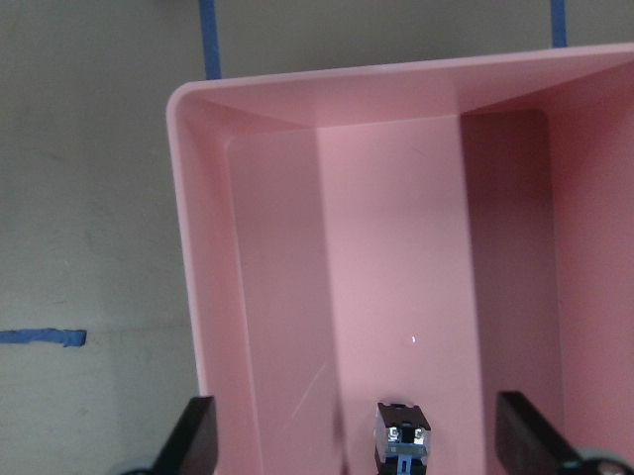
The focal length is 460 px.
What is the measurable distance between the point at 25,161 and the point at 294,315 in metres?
0.20

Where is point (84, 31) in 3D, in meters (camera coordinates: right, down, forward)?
(-0.151, -0.135, 0.297)

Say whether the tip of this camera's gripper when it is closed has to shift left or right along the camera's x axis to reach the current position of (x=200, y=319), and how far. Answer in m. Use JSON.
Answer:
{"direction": "left", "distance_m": 0.067}

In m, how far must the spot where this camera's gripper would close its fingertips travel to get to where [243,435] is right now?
0.15

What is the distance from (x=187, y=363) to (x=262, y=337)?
0.181ft

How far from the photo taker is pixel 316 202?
0.31m

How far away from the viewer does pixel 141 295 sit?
31.1cm

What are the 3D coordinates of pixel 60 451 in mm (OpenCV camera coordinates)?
(-180, 148, 319)

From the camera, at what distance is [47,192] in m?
0.30

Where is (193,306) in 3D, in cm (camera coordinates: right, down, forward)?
(-5.7, 3.1, 21.1)

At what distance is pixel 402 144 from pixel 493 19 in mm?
103

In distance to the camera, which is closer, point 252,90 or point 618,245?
point 252,90

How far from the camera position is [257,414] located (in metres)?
0.31

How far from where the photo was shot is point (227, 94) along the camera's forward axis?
8.35 inches

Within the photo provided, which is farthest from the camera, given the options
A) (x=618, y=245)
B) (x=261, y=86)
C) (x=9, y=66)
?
(x=9, y=66)

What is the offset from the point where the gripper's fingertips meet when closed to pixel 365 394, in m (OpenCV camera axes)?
(0.020, 0.050, 0.157)

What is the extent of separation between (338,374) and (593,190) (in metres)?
0.20

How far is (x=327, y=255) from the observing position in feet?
1.01

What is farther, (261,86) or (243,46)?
(243,46)

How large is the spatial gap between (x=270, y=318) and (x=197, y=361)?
0.10 m

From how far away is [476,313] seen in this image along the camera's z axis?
0.32m

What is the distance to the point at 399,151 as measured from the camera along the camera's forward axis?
30.7 centimetres

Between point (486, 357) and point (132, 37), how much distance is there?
321mm

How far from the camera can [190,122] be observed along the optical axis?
22.4 cm

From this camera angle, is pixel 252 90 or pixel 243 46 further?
pixel 243 46

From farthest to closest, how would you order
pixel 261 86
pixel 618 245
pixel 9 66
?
pixel 9 66 → pixel 618 245 → pixel 261 86

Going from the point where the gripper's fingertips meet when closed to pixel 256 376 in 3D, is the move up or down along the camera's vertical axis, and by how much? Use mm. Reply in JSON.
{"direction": "down", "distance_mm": 35}
